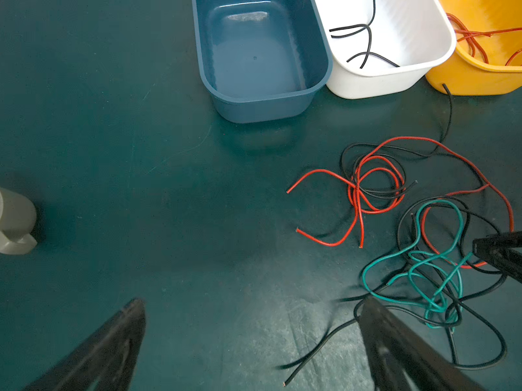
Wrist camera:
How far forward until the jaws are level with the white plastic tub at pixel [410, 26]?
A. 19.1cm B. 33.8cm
B
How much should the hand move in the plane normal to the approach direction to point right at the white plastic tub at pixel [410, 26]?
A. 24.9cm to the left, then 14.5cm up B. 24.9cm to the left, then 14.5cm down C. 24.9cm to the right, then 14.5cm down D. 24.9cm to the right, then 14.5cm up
D
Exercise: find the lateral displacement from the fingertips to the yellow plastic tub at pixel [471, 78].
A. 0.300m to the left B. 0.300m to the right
B
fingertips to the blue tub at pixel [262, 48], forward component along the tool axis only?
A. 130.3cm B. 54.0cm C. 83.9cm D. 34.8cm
D
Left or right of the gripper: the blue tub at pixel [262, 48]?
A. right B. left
A
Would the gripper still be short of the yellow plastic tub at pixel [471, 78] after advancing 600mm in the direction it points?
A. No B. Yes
A
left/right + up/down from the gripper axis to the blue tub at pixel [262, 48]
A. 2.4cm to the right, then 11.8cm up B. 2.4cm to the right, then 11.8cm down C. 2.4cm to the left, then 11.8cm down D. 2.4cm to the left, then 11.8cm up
A
